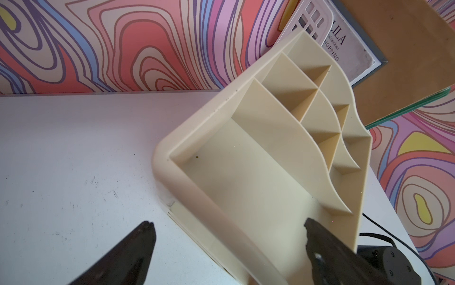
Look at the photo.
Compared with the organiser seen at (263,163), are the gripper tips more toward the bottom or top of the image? The gripper tips are closer to the bottom edge than the organiser seen at (263,163).
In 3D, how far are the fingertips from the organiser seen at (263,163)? Close to 75 millimetres.
